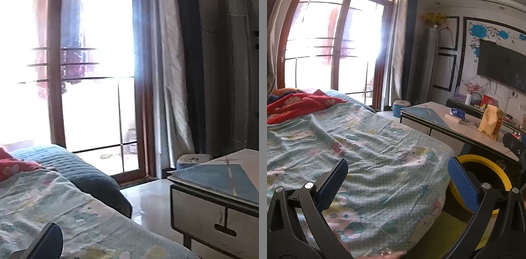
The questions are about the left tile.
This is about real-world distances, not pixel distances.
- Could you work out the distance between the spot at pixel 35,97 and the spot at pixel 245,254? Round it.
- 1.7 m
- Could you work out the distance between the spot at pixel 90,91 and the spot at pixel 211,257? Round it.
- 1.6 m
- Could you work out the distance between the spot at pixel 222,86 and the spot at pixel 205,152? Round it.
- 0.7 m
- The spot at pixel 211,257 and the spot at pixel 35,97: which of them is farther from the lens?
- The spot at pixel 35,97
